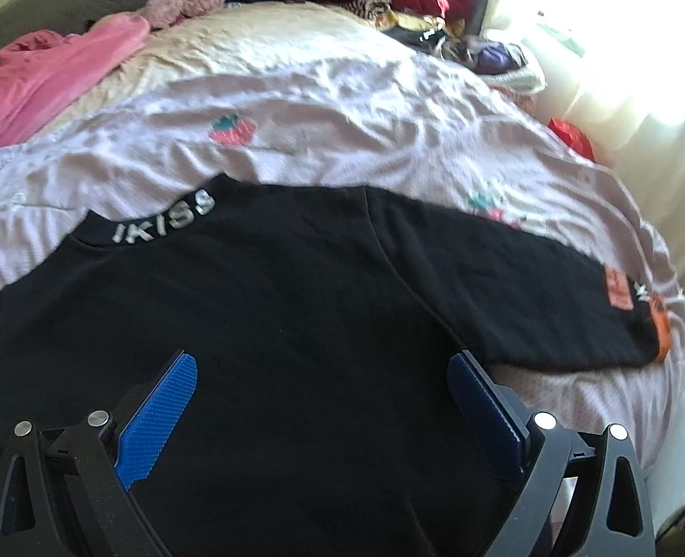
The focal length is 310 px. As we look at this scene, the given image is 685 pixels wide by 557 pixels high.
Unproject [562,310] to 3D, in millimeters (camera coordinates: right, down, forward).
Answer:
(186, 28, 210)

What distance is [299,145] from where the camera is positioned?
29.8 centimetres

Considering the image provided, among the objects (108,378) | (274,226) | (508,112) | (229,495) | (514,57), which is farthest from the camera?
(514,57)

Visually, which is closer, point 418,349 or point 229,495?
point 229,495

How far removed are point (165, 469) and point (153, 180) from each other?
0.855 feet

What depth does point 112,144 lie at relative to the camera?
0.271 m

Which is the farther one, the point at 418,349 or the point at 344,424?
the point at 418,349

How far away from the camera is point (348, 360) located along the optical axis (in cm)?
18.7

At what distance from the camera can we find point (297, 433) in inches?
6.29

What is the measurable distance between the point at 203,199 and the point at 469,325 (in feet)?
0.749

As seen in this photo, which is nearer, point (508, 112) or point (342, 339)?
point (342, 339)

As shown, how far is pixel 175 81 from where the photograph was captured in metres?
0.367

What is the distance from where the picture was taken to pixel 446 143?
321mm

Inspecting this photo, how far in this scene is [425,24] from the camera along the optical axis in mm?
1150

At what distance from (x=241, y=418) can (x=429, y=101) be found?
445mm

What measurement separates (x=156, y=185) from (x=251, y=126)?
0.418 ft

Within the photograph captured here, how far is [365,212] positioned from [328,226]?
34 mm

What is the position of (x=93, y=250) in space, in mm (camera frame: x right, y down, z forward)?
(-206, -22, 195)

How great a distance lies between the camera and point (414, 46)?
1.230m

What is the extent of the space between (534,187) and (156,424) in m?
0.408

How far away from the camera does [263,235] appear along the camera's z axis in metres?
0.227

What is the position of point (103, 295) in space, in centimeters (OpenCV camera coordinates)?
(-18.0, 1.4, 18.2)

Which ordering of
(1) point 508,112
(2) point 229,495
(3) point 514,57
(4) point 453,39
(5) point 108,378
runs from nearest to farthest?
(2) point 229,495 → (5) point 108,378 → (1) point 508,112 → (3) point 514,57 → (4) point 453,39
